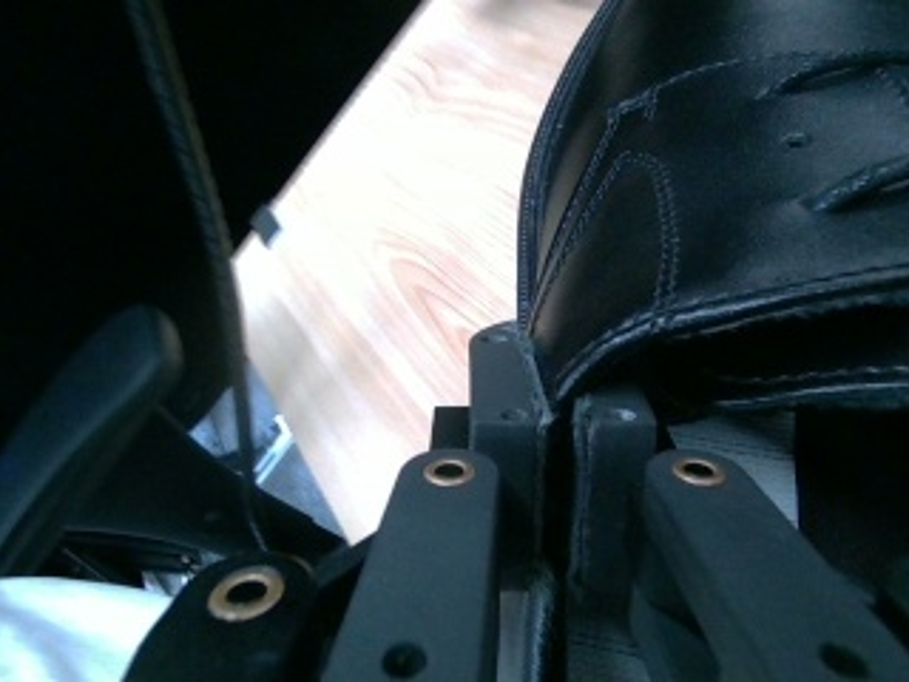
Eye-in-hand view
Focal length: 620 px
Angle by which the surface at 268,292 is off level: 0°
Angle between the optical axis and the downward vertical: 44°
